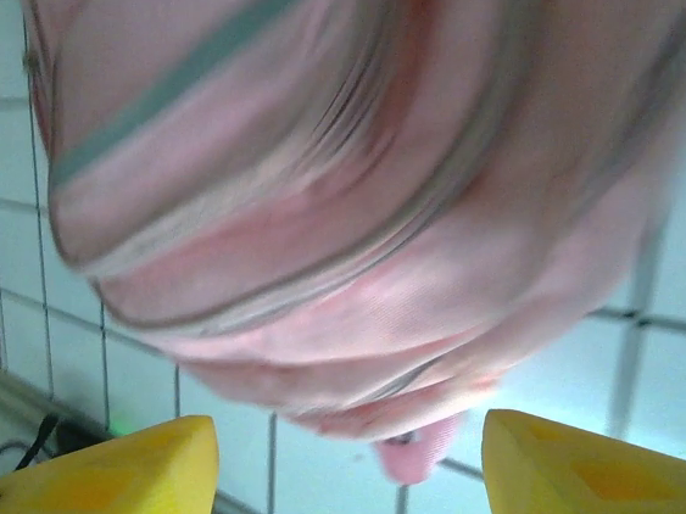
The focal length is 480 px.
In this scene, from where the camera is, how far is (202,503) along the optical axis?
0.085m

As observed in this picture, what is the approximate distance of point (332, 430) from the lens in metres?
0.230

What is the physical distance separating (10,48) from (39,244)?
7.31 inches

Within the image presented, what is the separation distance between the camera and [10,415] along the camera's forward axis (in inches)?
21.81

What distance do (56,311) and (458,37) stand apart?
1.523 ft

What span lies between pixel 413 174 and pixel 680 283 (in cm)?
12.6

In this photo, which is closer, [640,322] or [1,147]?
[640,322]

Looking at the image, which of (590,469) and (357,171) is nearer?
(590,469)

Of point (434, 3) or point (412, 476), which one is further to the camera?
point (412, 476)

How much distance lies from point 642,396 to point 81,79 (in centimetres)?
30.4

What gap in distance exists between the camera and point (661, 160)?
0.195 m

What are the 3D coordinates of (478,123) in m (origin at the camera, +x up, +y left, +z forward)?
(0.044, -0.044, 0.159)

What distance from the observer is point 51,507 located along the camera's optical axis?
0.199ft

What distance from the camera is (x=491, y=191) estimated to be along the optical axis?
16.8cm

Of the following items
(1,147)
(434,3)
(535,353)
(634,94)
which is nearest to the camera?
(434,3)

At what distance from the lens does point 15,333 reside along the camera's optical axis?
0.522m

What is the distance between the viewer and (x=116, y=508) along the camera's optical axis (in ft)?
0.195

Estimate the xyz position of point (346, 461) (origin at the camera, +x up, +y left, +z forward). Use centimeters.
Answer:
(-12.8, -0.2, 30.1)

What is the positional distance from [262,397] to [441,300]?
10.4 cm

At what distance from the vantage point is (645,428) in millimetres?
212

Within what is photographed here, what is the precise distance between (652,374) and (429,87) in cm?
15.7

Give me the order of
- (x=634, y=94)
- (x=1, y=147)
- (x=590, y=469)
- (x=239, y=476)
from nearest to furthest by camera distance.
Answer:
(x=590, y=469)
(x=634, y=94)
(x=239, y=476)
(x=1, y=147)

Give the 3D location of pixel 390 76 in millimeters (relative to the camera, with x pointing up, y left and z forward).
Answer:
(61, -16, 162)
